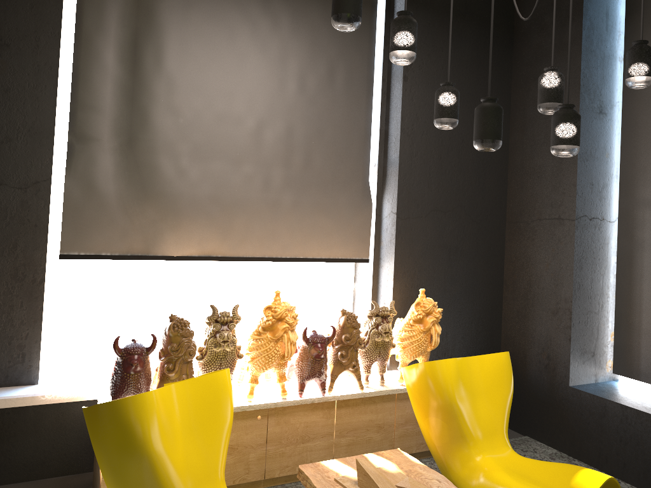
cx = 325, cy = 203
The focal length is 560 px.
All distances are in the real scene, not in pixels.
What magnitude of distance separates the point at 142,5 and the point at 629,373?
14.0 ft

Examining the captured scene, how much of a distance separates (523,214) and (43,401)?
3.63 meters

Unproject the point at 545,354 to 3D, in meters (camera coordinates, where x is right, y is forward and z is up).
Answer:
(1.68, 4.28, -1.15)

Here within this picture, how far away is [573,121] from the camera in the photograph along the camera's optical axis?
2.48 m

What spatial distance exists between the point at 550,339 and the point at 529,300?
1.11 ft

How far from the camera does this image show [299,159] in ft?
13.4

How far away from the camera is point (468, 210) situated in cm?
453

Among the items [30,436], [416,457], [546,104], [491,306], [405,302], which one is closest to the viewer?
[30,436]

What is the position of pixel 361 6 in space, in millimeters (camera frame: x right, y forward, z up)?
(143, 2246, 788)

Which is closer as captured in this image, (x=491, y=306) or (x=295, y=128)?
(x=295, y=128)

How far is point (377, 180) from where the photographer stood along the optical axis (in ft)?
14.4

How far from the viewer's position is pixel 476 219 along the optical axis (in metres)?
4.57

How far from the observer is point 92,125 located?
346 cm

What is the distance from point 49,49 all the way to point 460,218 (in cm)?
313

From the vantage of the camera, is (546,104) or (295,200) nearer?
(295,200)

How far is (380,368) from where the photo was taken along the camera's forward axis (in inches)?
147

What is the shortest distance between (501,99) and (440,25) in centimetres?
83

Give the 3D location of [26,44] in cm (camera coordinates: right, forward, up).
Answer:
(-175, 329, 93)

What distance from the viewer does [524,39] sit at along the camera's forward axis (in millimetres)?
4655

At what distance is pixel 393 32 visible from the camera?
253cm

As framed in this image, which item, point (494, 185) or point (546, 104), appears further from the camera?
point (546, 104)

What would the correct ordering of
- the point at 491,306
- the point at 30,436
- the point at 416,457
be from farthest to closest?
1. the point at 491,306
2. the point at 416,457
3. the point at 30,436

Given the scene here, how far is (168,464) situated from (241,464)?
1100mm
